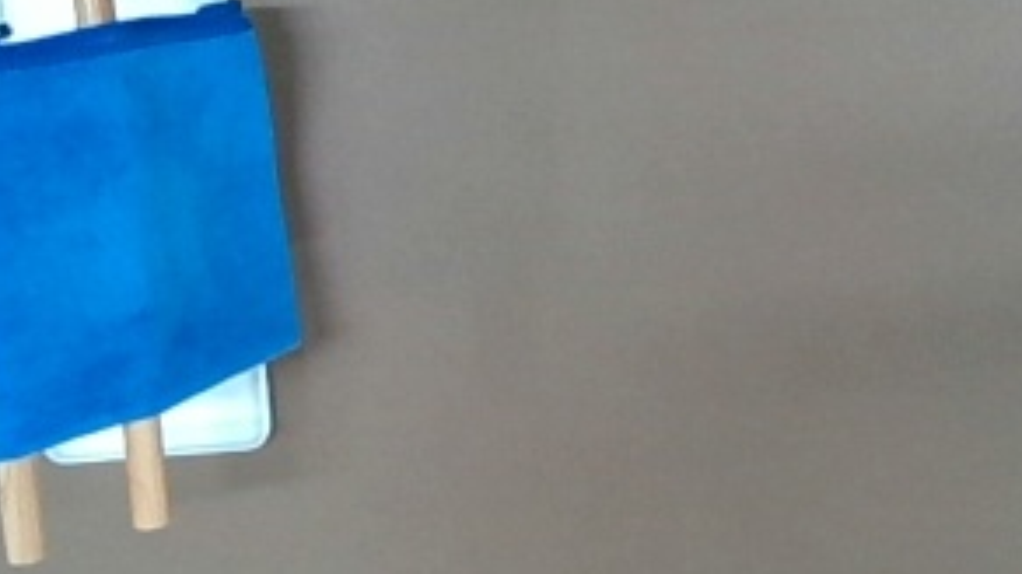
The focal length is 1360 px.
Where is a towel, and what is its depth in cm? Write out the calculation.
Pixel: (103, 152)
Edges: (85, 30), (145, 418)
Size in the image = √((145 − 85)² + (418 − 30)²) = 393 px
Real size ≈ 15.1 cm
Distance from the camera = focal length × real size / size in the image = 1360 × 15.1 / 393 = 52.3 cm
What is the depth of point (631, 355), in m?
0.644
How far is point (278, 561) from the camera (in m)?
0.648
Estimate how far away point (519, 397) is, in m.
0.644
